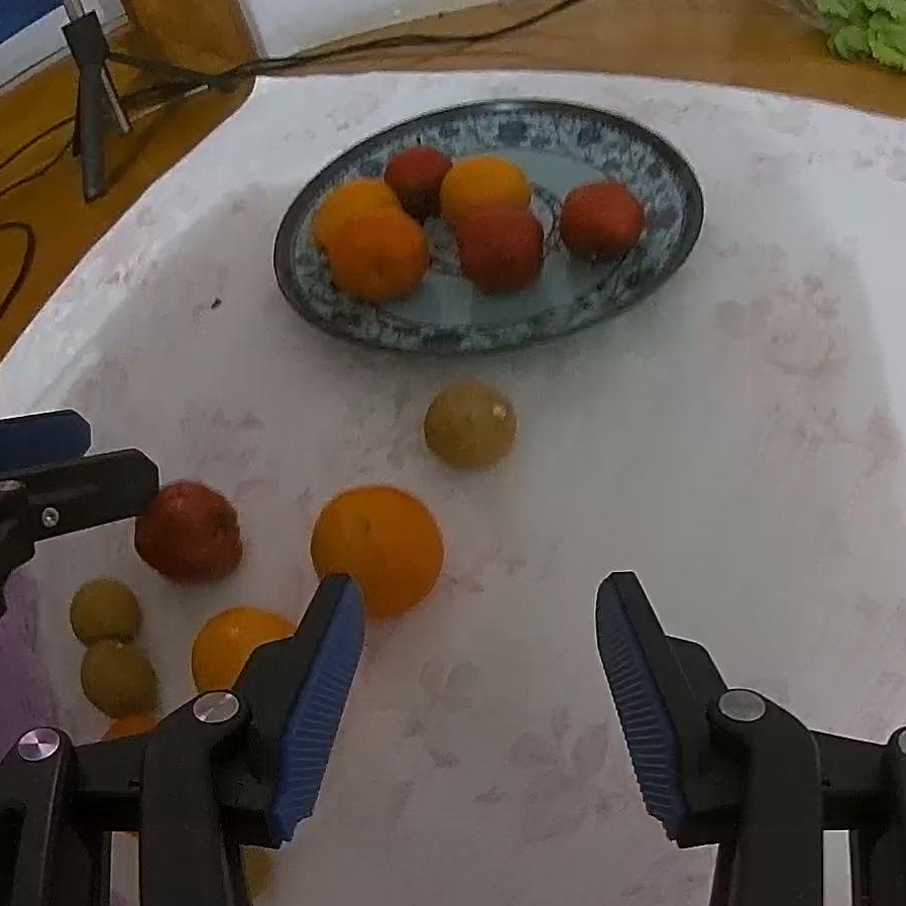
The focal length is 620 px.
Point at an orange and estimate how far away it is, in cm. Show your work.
Position in the image: (378, 536)
Opposite edges: (327, 503), (431, 588)
Span in the image = √((431 − 327)² + (588 − 503)²) = 134 px
Real span ≈ 3.5 cm
Distance from the camera = focal length × real span / span in the image = 620 × 3.5 / 134 = 16.2 cm
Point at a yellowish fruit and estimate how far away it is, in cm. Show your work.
Position in the image: (468, 427)
Opposite edges: (426, 411), (513, 440)
Span in the image = √((513 − 426)² + (440 − 411)²) = 92 px
Real span ≈ 2.7 cm
Distance from the camera = focal length × real span / span in the image = 620 × 2.7 / 92 = 18.2 cm
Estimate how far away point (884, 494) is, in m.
0.162
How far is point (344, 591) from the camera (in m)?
0.106
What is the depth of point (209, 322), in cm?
25.2
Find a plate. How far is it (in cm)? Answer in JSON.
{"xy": [563, 144], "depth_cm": 27.6}
